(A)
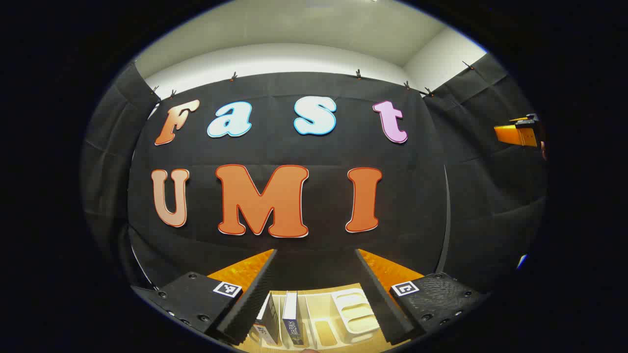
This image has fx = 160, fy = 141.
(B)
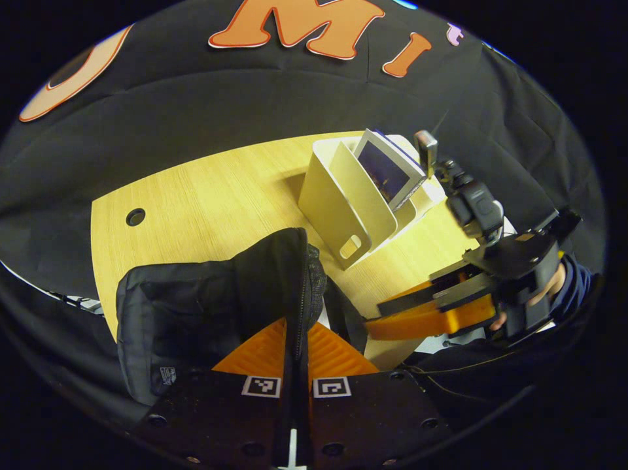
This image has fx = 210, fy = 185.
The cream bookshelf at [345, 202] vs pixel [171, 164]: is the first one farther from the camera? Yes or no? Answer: no
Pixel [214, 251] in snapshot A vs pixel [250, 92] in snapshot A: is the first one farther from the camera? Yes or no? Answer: no
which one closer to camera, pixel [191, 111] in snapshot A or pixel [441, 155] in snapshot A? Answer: pixel [191, 111] in snapshot A
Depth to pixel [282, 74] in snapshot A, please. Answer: about 0.705 m
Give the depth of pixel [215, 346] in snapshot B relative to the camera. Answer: about 0.267 m
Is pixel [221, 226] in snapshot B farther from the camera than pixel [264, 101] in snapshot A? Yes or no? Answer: no
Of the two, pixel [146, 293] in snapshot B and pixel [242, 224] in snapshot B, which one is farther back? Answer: pixel [242, 224] in snapshot B
